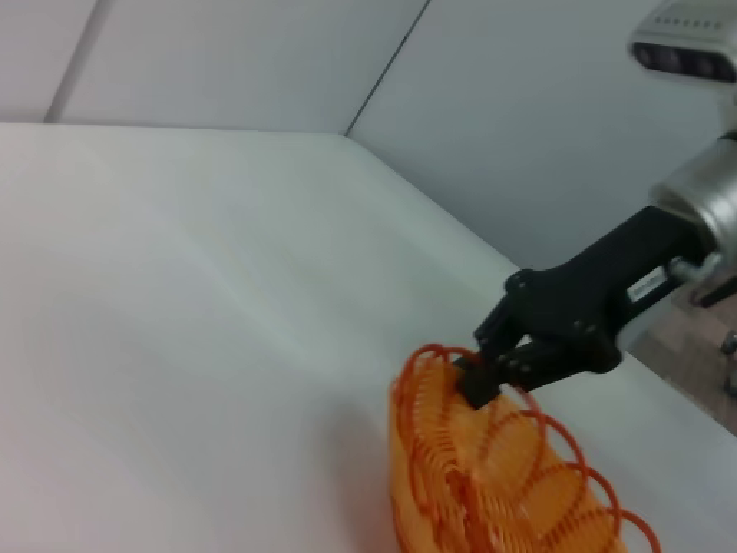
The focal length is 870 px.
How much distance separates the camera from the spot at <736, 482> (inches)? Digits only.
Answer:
26.2
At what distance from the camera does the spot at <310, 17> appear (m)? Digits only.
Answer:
0.682
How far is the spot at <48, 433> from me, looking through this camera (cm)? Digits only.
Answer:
32.0
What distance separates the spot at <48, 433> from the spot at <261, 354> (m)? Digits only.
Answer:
0.138
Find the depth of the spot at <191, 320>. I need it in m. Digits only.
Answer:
0.433
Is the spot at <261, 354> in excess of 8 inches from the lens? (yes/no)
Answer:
yes
